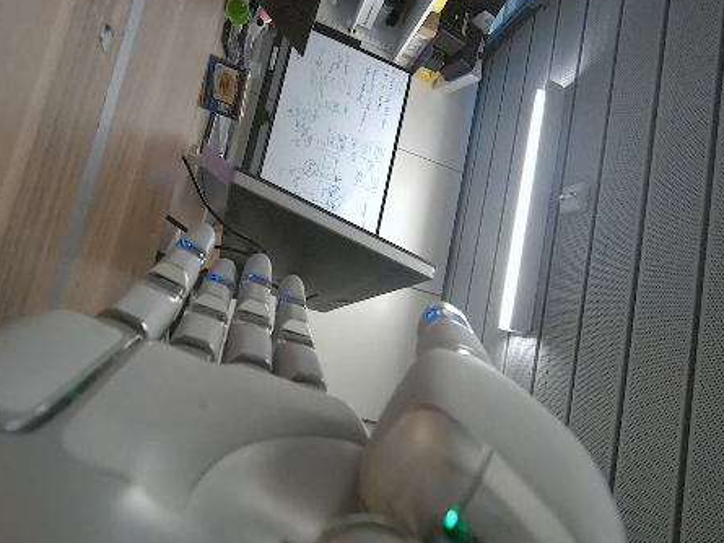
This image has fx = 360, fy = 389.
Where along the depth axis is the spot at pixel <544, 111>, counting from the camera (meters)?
1.98 metres
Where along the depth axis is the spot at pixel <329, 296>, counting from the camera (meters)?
0.81 metres
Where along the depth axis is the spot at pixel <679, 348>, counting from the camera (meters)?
1.31 metres
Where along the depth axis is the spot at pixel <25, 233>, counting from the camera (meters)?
0.18 metres
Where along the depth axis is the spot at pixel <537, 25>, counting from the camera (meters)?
2.36 metres
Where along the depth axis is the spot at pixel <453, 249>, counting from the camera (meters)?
2.60 metres
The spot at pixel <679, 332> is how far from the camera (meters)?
1.32 metres
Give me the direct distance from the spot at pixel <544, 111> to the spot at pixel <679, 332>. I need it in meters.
1.16 metres
